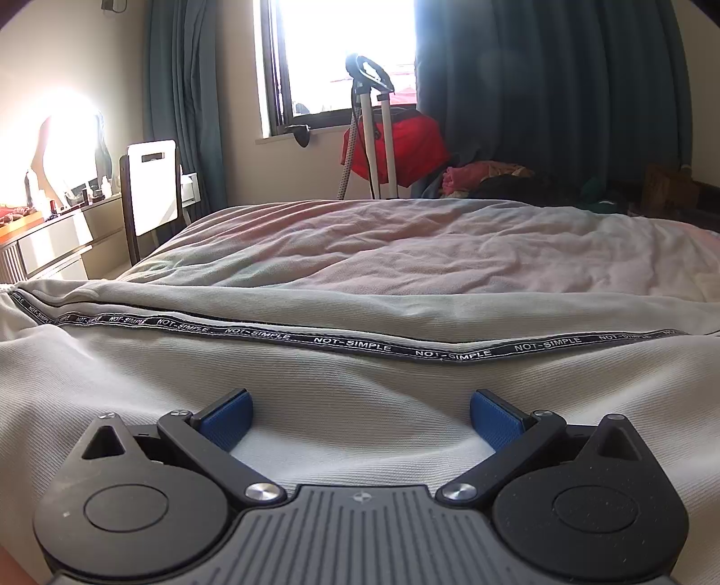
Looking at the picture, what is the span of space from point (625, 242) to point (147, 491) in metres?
0.53

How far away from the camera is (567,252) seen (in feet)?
1.11

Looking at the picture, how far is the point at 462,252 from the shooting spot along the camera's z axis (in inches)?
13.48

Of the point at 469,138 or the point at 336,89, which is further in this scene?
the point at 336,89

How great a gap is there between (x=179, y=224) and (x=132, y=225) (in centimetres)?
34.4

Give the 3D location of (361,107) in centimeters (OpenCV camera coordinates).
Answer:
(-1.0, -69.0, 96.7)

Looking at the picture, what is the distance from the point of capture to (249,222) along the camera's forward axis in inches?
18.31

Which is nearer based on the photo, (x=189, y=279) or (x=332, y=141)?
(x=189, y=279)

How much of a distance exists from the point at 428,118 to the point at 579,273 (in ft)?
3.49

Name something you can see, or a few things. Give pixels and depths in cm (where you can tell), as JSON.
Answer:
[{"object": "bed", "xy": [405, 243], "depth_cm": 37.3}, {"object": "cream garment", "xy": [315, 387]}]

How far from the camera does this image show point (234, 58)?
1432mm

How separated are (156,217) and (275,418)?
53.80 inches

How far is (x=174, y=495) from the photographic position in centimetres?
5.2

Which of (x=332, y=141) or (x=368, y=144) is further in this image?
(x=332, y=141)

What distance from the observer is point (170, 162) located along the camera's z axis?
1.14 m

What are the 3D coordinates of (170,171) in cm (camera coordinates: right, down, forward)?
(-82.8, -60.7, 116.0)

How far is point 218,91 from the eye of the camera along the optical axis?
1.52 m

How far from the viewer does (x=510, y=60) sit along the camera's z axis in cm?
105.4
